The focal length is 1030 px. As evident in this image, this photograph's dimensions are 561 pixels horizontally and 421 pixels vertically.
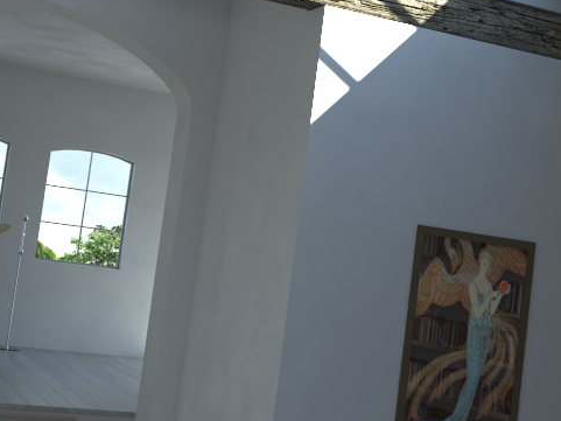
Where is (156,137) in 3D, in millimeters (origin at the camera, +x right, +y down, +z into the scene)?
(-1379, -819, 11443)

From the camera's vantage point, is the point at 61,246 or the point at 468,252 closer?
the point at 468,252

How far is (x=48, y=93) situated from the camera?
10909mm

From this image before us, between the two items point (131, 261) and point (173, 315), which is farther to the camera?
point (131, 261)

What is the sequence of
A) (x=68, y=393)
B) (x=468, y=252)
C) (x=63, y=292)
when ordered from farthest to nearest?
(x=63, y=292), (x=68, y=393), (x=468, y=252)

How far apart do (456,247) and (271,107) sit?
121 cm

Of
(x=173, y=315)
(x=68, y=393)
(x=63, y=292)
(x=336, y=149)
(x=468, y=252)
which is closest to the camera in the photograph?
(x=336, y=149)

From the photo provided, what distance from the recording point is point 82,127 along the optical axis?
11.1m

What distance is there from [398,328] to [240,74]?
1.74m

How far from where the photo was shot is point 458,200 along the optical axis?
5.43 meters

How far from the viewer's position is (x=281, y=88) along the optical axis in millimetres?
5419

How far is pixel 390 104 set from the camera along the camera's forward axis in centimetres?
524

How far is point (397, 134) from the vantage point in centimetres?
527

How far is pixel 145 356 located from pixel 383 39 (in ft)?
8.03

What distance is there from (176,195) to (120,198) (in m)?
5.34

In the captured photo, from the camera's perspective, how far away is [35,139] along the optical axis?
1086 cm

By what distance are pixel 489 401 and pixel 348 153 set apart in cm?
152

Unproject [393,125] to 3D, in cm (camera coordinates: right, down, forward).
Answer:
(57, -43, 526)

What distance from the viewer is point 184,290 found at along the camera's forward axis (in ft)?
20.2

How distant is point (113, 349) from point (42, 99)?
282 centimetres

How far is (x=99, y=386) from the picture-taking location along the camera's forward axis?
8.91 m

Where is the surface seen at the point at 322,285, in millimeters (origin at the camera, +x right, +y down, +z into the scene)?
(202, 362, 5096)
